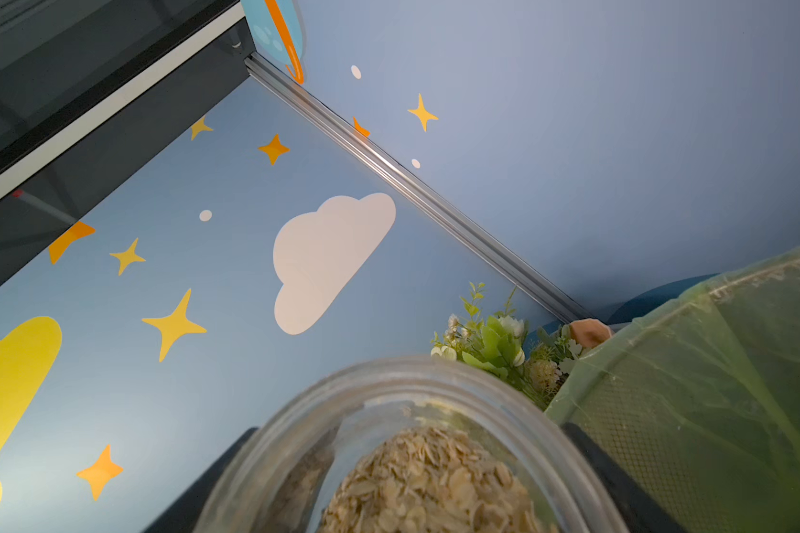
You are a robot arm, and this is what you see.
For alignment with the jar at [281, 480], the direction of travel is left.
